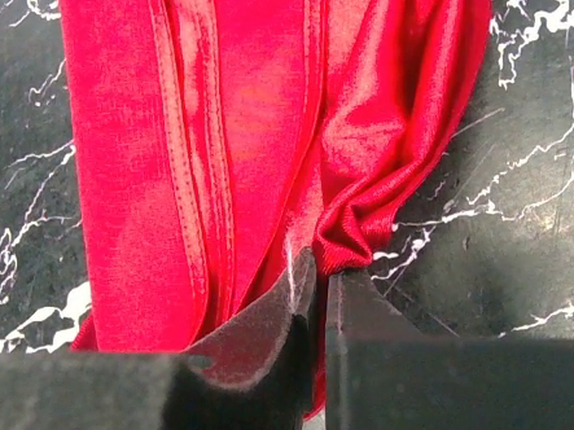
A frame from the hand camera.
what is distance between pixel column 572, row 141 and the napkin at column 245, row 71
I need it in cm. -> Approximately 12.3 cm
Pixel column 239, row 162 — depth? I need it in cm. -> Approximately 21.6 cm
Let me know how far beyond the napkin at column 245, row 71 pixel column 0, row 255 sits along the viewing direction. I need it in cm. -> Approximately 5.4 cm
How far does pixel column 496, row 169 lie from the point of view of this shot? I need it in cm. -> Approximately 18.7 cm
What's the distance from my viewpoint to pixel column 548, row 132? I need it in cm. -> Approximately 18.1 cm
What's the depth of pixel column 305, row 258 in this frame? I need it in cm. -> Approximately 13.4 cm
In three-dimensional space, how far apart are pixel column 239, row 162 and pixel column 548, row 132? I need it in cm. -> Approximately 11.2 cm
How far is it from pixel column 0, row 255 over to pixel column 305, row 258? I need it in cm. -> Approximately 19.4 cm
